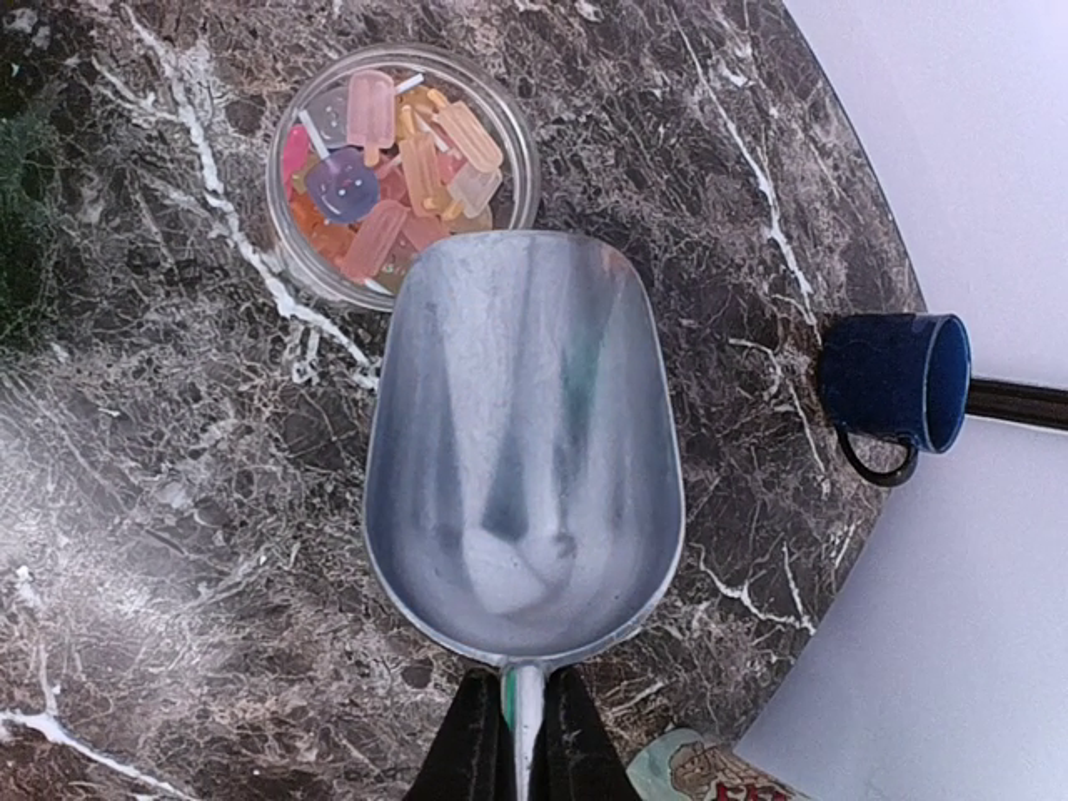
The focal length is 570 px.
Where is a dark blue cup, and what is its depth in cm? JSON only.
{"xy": [895, 371], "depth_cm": 29.3}
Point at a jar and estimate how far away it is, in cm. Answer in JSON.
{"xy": [451, 74], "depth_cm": 16.8}
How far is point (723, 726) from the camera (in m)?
0.361
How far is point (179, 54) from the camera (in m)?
0.163
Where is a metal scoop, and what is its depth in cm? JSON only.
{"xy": [524, 518], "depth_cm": 9.3}
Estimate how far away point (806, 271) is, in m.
0.334
